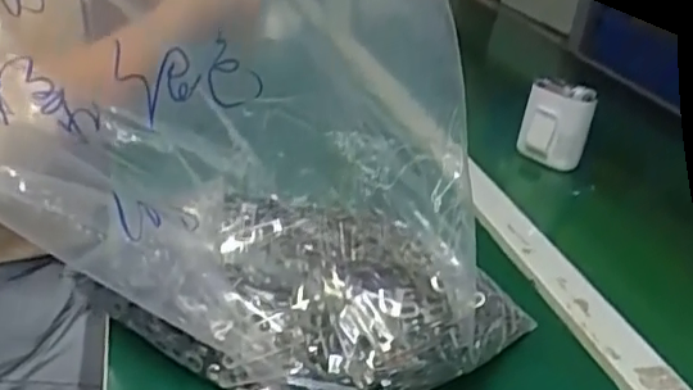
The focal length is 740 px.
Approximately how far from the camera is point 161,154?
1.408ft

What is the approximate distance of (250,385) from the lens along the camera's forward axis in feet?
1.272

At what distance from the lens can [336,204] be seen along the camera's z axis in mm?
486

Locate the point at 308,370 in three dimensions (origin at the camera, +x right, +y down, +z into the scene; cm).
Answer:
(-1.9, 9.0, 38.0)

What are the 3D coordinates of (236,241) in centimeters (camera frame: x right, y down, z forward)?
(-6.5, 2.8, 43.7)

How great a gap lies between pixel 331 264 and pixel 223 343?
0.076m

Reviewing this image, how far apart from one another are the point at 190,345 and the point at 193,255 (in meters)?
0.048

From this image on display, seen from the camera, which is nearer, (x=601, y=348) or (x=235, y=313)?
(x=235, y=313)

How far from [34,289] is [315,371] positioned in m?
0.453

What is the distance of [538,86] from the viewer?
2.531ft

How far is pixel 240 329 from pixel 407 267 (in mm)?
108

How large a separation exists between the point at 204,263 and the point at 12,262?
15.71 inches

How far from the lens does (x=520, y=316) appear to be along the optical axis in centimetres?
47.7

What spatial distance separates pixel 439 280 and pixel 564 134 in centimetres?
39.4

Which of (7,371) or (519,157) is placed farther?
(519,157)

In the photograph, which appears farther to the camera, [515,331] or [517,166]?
[517,166]

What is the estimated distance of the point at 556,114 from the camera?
759 mm

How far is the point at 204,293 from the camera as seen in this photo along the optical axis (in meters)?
0.389

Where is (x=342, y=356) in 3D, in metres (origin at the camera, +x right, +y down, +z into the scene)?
(-0.002, 0.084, 0.387)

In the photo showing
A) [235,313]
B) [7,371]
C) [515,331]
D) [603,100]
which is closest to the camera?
[235,313]

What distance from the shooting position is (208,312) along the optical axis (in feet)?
1.281

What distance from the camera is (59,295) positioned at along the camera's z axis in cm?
72.7

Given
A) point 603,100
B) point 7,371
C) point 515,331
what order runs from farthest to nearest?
point 603,100, point 7,371, point 515,331
